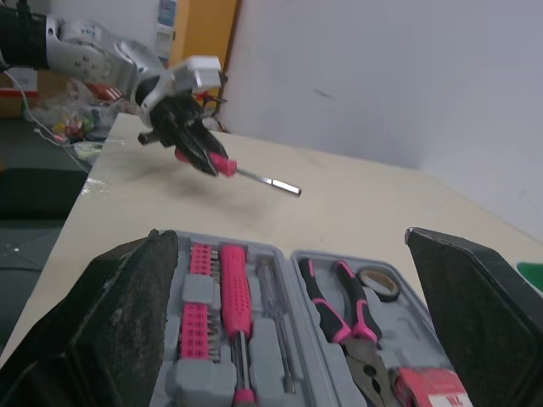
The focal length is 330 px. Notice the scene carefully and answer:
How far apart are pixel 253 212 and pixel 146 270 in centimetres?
34.2

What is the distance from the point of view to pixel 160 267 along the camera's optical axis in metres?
0.085

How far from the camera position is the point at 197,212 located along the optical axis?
1.243 ft

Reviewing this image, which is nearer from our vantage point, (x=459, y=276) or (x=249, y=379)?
(x=459, y=276)

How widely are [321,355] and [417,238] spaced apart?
157 mm

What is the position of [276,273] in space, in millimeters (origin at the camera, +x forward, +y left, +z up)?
(294, -3, -60)

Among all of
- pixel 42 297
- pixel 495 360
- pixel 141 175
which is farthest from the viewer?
pixel 141 175

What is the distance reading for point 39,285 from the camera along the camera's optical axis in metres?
0.233

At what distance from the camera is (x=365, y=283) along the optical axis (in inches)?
12.63

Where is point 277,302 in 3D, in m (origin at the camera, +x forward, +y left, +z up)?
(0.264, -0.004, -0.077)

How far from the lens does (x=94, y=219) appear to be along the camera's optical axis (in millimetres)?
321

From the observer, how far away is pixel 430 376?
0.731 feet

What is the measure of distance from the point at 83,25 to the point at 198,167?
0.637ft

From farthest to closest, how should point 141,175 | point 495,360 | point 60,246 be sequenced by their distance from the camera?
point 141,175
point 60,246
point 495,360

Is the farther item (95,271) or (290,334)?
(290,334)

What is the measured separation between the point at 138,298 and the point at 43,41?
0.392m

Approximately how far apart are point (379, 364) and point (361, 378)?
0.021 meters

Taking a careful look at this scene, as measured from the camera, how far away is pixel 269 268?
0.992ft

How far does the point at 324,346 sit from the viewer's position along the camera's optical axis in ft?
0.754

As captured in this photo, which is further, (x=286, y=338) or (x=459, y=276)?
(x=286, y=338)

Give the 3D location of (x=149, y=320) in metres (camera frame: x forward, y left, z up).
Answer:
(0.074, 0.027, -0.026)

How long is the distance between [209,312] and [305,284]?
9.1cm

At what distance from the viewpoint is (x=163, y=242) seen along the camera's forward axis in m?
0.089
